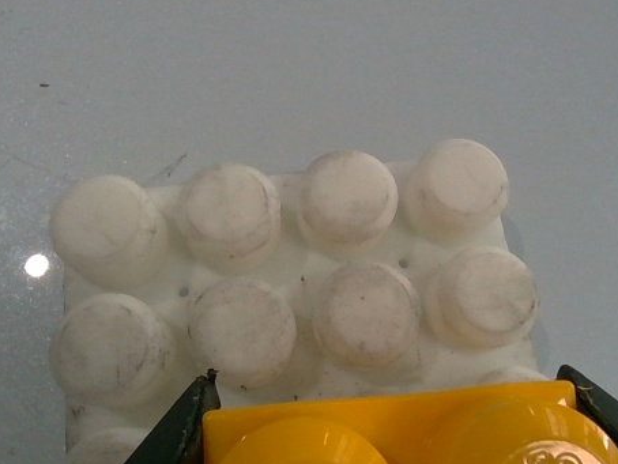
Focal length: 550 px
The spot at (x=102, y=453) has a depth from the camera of 12 centimetres.
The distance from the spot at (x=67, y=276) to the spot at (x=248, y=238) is 5 centimetres.
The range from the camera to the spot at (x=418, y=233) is 15 centimetres.
